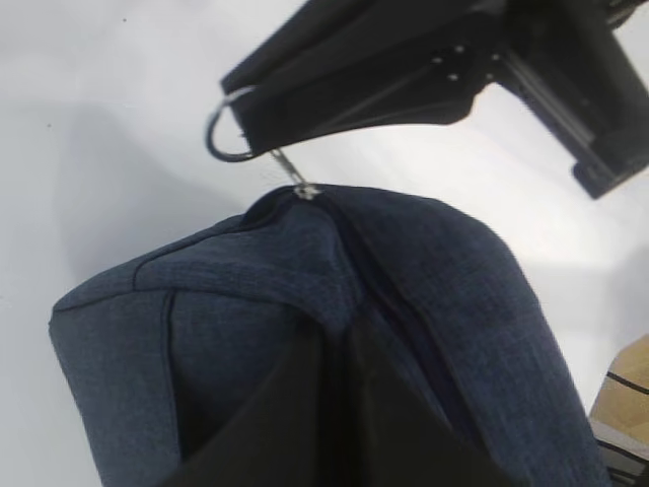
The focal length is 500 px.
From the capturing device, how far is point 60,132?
31.5cm

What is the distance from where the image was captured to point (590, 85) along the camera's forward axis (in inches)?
4.82

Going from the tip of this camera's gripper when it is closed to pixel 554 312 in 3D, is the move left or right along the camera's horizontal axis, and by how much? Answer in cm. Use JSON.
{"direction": "right", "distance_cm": 19.1}

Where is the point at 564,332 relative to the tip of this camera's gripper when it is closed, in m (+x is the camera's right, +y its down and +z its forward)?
(0.199, 0.057, 0.302)

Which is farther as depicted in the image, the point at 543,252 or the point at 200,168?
the point at 543,252

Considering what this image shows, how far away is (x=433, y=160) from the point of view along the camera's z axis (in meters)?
0.407

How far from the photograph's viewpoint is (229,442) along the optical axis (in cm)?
7.1

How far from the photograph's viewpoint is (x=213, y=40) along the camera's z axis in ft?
1.182

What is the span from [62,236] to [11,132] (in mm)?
71

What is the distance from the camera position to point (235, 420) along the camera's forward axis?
79 millimetres

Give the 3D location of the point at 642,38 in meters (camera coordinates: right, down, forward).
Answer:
(0.330, -0.196, 0.521)

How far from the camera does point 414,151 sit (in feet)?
1.321

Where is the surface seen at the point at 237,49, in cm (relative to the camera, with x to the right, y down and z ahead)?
(-6.3, -12.9, 36.5)

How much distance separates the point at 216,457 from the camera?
0.067 m

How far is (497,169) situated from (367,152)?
0.122 meters

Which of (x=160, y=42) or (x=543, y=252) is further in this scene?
(x=543, y=252)

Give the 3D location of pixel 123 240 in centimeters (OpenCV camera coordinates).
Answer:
(-12.7, 0.9, 31.7)

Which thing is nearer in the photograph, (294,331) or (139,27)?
(294,331)

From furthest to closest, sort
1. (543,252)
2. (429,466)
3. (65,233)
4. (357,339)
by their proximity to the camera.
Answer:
(543,252), (65,233), (357,339), (429,466)

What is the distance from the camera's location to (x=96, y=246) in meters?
0.311

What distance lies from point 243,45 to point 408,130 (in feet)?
0.469

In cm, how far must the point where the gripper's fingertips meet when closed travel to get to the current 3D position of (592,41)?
9.9

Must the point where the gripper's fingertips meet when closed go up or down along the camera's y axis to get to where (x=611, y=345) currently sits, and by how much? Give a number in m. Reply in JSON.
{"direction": "down", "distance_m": 0.072}

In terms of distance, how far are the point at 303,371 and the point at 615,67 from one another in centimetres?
10.2

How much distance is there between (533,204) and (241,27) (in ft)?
0.924

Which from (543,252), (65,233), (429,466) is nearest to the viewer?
(429,466)

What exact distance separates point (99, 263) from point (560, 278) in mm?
362
